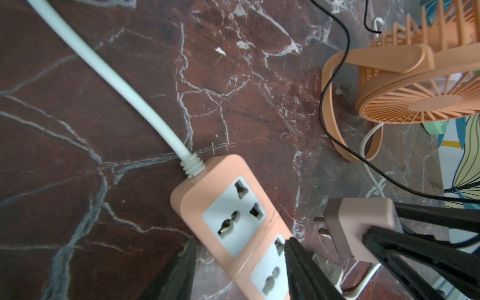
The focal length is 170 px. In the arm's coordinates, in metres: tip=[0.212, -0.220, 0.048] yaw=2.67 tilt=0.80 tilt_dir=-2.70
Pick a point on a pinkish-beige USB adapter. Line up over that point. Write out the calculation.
Pinkish-beige USB adapter: pixel (360, 223)
Where the gripper would land: (233, 240)
Error right in the image ≈ 0.089 m
Error up in the image ≈ 0.004 m
Image right, in the arm's axes = (cos(yaw), sin(yaw)) = (cos(2.67), sin(2.67)) = (-0.891, 0.454)
Image up, in the arm's axes = (-sin(yaw), cos(yaw)) = (-0.454, -0.891)
Move = error right × image right + error up × image up = 0.089 × (-0.891, 0.454) + 0.004 × (-0.454, -0.891) = (-0.081, 0.037) m
Target = tip + move = (0.212, -0.220) + (-0.081, 0.037) = (0.131, -0.183) m
Length of the move = √((-0.081)² + 0.037²) = 0.089 m
Lined up to begin with (within 0.02 m)? 0.089 ≥ 0.02, so no
